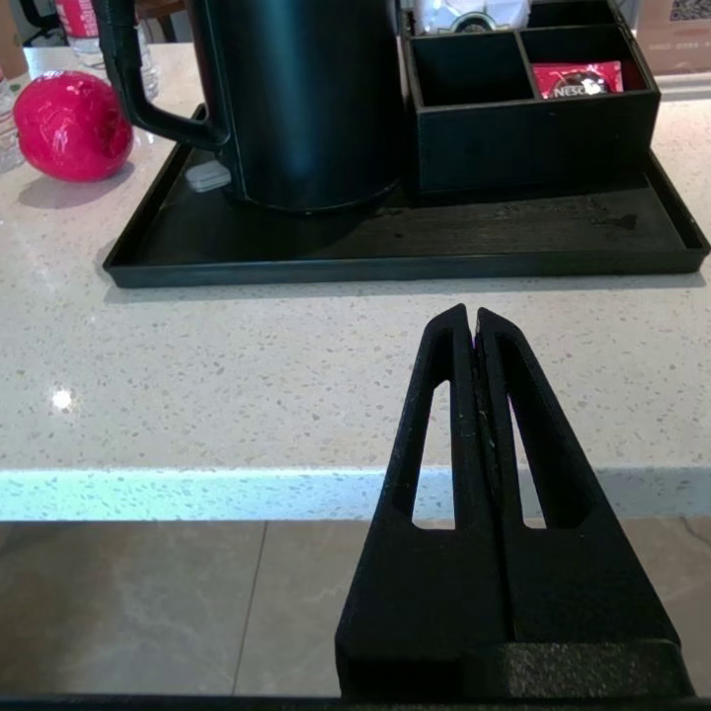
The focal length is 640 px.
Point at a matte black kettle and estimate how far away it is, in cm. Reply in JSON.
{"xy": [303, 134], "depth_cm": 40.2}
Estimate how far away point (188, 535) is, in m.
1.22
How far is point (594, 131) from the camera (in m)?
0.43
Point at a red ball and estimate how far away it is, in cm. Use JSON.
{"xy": [66, 115], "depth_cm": 43.8}
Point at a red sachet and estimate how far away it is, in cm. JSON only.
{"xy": [567, 80], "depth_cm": 46.8}
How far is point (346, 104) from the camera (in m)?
0.40
